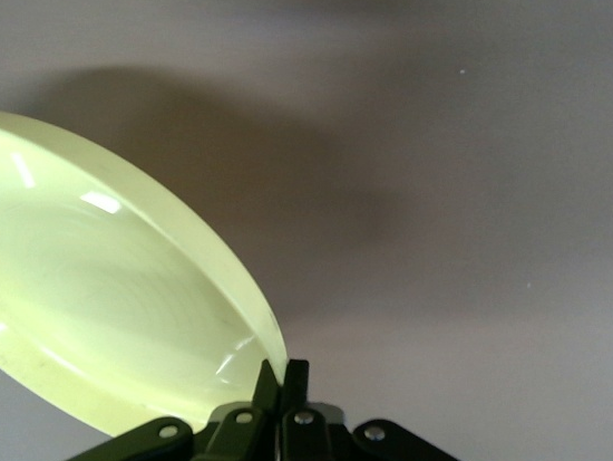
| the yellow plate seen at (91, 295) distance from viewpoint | 182 mm. |
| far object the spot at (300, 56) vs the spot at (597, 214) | The spot at (597, 214). |
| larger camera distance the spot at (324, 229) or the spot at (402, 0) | The spot at (324, 229). |
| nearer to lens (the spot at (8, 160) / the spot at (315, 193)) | The spot at (8, 160). |
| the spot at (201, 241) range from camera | 124 mm. |
